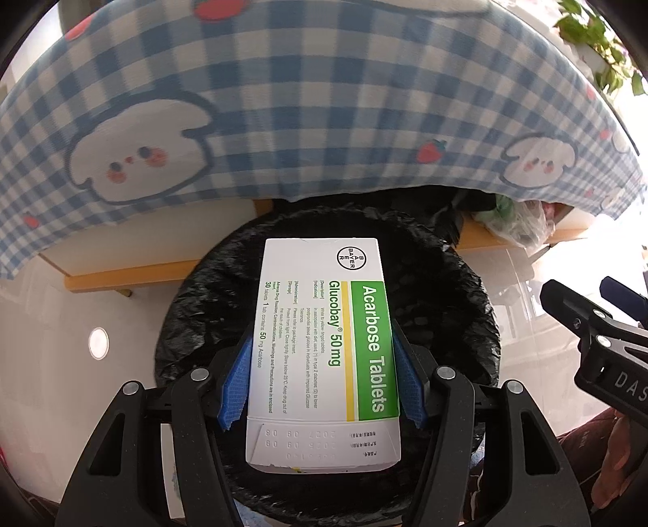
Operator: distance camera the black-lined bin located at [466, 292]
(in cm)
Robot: Maybe 19.6 centimeters.
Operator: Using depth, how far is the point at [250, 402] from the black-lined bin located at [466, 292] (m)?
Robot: Roughly 0.195 meters in a straight line.
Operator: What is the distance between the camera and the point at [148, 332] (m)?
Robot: About 0.412 meters.
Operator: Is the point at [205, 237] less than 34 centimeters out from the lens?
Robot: yes
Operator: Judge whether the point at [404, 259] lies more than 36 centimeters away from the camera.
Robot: no
